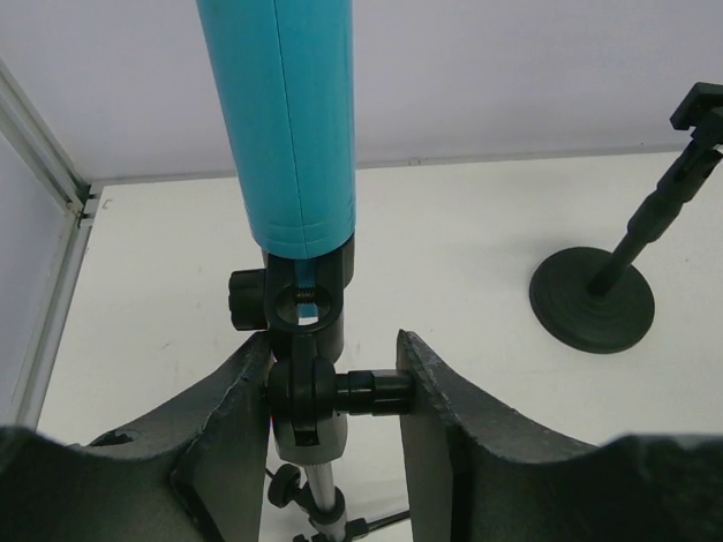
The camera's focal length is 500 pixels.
**Question:** Checking alignment with the small black tripod stand at (593, 305): does the arm go left or right?
A: right B: left
**Answer:** A

**Question:** In the approach direction, what's the distance between the fingertips and the small black tripod stand at (593, 305)?
A: 9.1 cm B: 2.0 cm C: 4.2 cm D: 19.5 cm
**Answer:** D

